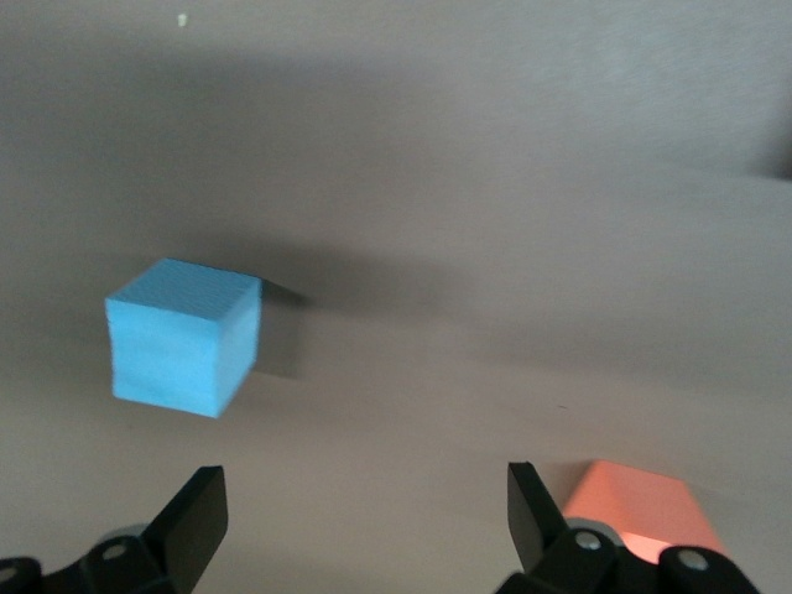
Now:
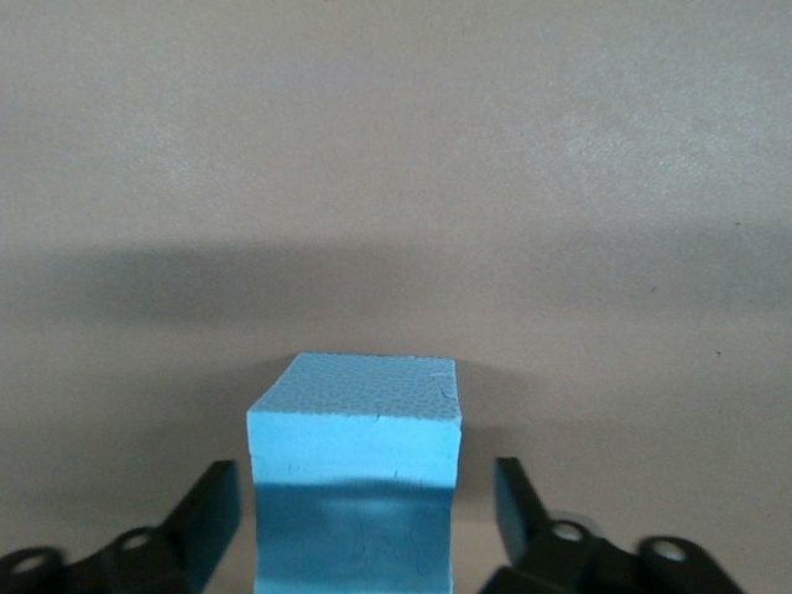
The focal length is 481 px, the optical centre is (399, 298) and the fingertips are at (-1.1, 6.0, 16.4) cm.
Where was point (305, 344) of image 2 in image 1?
[170, 249]
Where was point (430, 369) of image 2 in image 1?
[236, 284]
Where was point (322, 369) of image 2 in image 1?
[168, 273]
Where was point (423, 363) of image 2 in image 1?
[237, 278]
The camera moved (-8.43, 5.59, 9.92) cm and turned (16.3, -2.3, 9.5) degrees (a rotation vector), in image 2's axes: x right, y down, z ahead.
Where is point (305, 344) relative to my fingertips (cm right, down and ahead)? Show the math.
In image 1: (170, 249)
Lens distortion: small
With the camera's turn undone = (170, 249) rotated by (-16.3, 2.3, -9.5) degrees = (195, 424)
Shift in x = 195 − 305 = -110 px
Pixels from centre = 195 − 399 = -204 px
Depth = (focal length × move right − pixels from centre × move ahead) / shift = (481 × (-8.43) − (-204) × 9.92) / (-110) = (-4054.83 − (-2023.68)) / (-110) = -2031.15 / (-110) = 18.5 cm
Right of the camera = (x − centre x) × depth / focal length = (305 − 399) × 18.5 / 481 = -3.6 cm
Down from the camera = (y − centre y) × depth / focal length = (344 − 298) × 18.5 / 481 = 1.8 cm
Offset = (right, down, depth) − fingertips = (-3.6, 1.8, 18.5) − (-1.1, 6.0, 16.4) = (-2.5, -4.2, 2.1) cm
Between the fingers? no
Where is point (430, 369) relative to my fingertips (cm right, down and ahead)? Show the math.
In image 1: (236, 284)
Lens distortion: small
With the camera's turn undone = (236, 284) rotated by (-16.3, 2.3, -9.5) degrees = (263, 449)
Shift in x = 263 − 430 = -167 px
Pixels from centre = 263 − 399 = -136 px
Depth = (focal length × move right − pixels from centre × move ahead) / shift = (481 × (-8.43) − (-136) × 9.92) / (-167) = (-4054.83 − (-1349.12)) / (-167) = -2705.71 / (-167) = 16.2 cm
Right of the camera = (x − centre x) × depth / focal length = (430 − 399) × 16.2 / 481 = 1.0 cm
Down from the camera = (y − centre y) × depth / focal length = (369 − 298) × 16.2 / 481 = 2.4 cm
Offset = (right, down, depth) − fingertips = (1.0, 2.4, 16.2) − (-1.1, 6.0, 16.4) = (2.1, -3.6, -0.2) cm
Between the fingers? no
